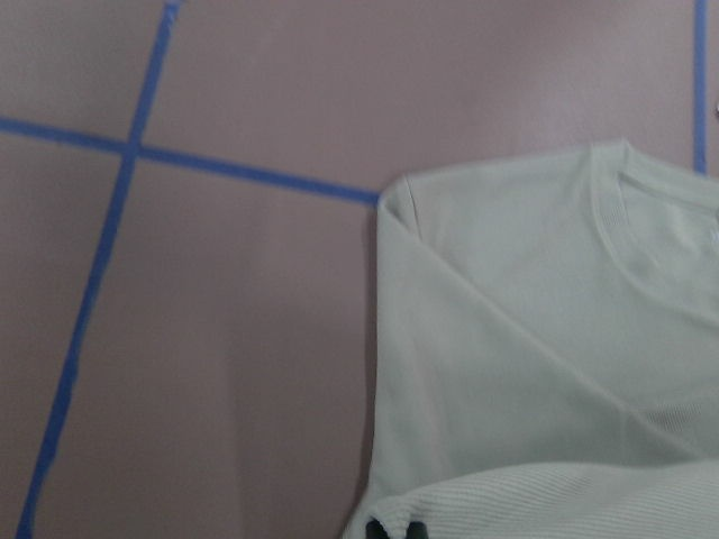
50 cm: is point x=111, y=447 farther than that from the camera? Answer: no
